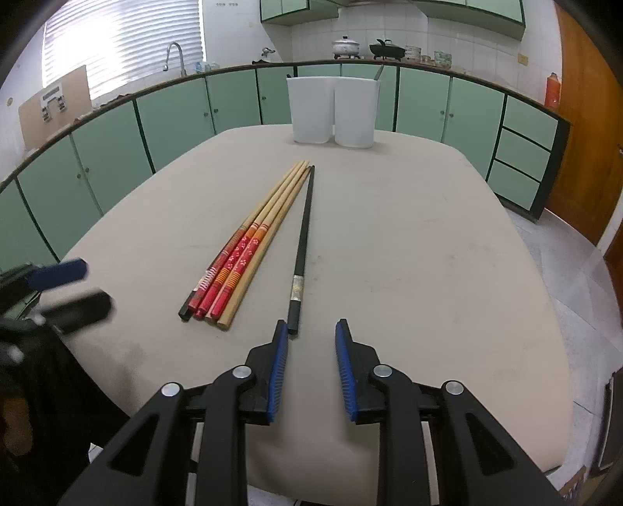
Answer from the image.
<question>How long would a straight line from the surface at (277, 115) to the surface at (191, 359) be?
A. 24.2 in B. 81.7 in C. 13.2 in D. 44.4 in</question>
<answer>B. 81.7 in</answer>
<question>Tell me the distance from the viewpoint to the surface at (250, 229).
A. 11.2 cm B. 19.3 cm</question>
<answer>B. 19.3 cm</answer>
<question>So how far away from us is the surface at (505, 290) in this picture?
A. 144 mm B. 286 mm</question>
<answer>A. 144 mm</answer>
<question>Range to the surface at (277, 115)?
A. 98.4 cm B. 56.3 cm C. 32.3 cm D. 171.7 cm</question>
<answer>D. 171.7 cm</answer>
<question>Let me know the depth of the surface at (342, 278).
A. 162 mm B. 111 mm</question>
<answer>A. 162 mm</answer>
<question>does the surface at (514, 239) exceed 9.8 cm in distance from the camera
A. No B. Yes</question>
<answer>B. Yes</answer>
